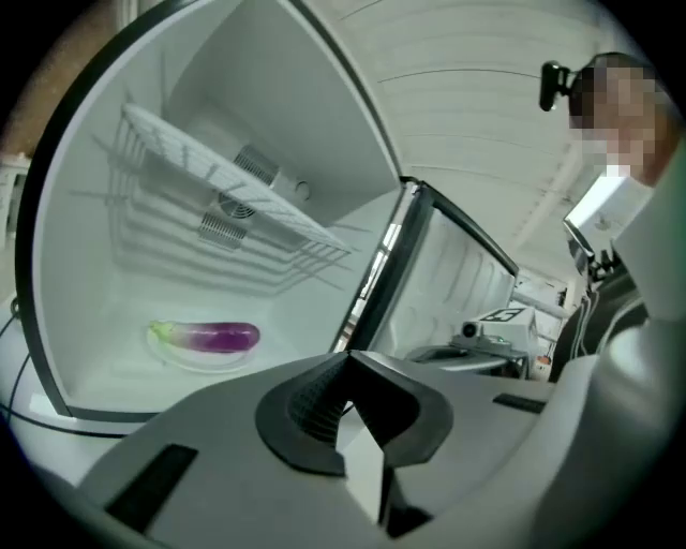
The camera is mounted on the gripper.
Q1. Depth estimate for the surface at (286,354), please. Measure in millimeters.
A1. Maybe 329 millimeters.

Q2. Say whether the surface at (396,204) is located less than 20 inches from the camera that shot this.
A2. yes

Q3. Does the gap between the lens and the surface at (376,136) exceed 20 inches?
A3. no

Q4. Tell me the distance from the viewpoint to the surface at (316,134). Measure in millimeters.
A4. About 221 millimeters.

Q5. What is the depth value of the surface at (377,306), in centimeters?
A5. The surface at (377,306) sits about 27.5 centimeters away.

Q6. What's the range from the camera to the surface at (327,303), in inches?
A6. That's 12.7 inches.

